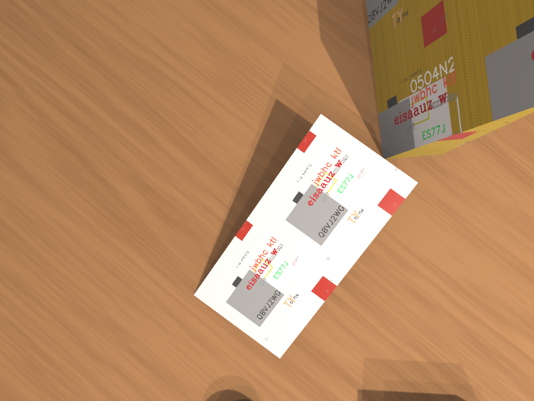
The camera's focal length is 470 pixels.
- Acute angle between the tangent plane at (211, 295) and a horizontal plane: 16°
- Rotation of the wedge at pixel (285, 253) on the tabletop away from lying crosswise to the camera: 54°
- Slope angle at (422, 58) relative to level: 74°
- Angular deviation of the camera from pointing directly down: 4°
